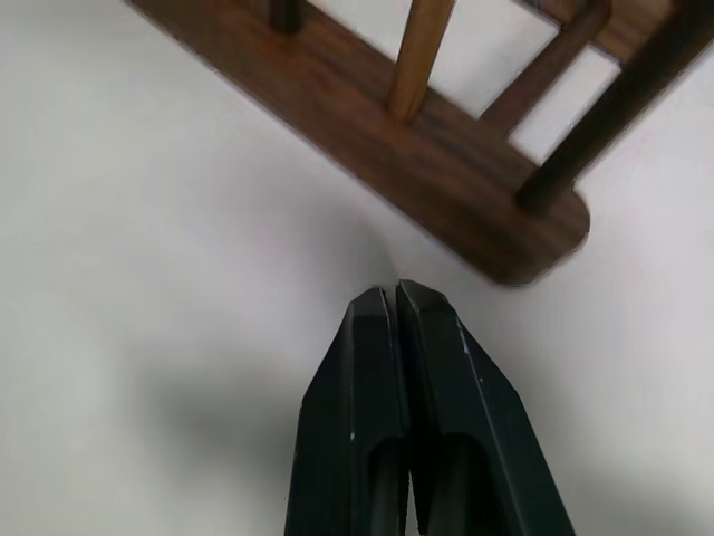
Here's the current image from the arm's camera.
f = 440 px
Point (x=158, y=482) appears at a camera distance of 85 millimeters.
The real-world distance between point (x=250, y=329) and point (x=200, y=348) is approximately 11 millimeters.
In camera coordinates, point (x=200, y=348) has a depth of 96 millimeters.
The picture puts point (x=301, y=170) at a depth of 115 millimeters.
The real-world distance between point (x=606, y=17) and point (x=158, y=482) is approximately 189 millimeters.
